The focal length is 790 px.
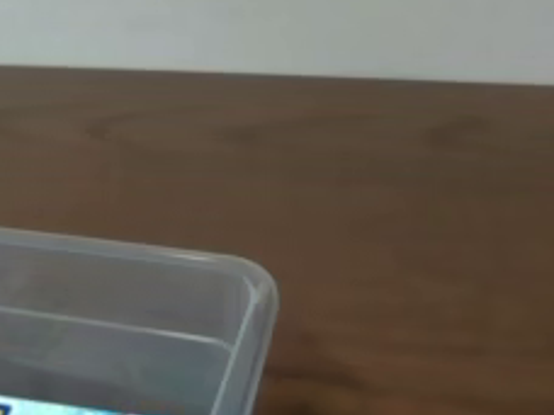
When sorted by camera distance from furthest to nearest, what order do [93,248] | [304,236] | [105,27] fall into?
[105,27], [304,236], [93,248]

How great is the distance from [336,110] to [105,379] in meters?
0.307

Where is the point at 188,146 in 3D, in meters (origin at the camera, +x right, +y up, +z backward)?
(-0.060, 0.040, -0.520)

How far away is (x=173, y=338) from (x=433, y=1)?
36.5cm

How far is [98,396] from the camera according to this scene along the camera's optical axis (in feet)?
1.036

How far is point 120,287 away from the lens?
28.8 cm

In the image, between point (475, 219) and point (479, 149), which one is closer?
point (475, 219)

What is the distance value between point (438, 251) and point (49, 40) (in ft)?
1.318

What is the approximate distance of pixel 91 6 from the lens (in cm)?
63.1

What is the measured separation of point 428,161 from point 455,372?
7.27 inches

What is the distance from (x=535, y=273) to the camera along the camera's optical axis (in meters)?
0.402

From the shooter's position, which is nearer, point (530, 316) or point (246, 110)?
point (530, 316)

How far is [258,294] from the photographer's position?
0.857 feet

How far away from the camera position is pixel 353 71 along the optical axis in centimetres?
60.9

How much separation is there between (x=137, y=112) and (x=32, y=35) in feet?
0.533

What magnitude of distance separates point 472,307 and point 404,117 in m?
0.201

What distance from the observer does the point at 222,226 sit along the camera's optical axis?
0.441m

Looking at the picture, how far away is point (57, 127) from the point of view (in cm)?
54.9

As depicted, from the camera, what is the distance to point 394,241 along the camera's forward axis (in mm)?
428

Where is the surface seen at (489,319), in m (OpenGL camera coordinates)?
(0.097, -0.051, -0.374)

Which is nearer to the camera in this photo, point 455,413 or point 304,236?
point 455,413

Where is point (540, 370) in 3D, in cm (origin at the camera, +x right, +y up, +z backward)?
(11.1, -6.9, -34.6)

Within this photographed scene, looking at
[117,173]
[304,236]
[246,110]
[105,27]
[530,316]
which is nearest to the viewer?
[530,316]
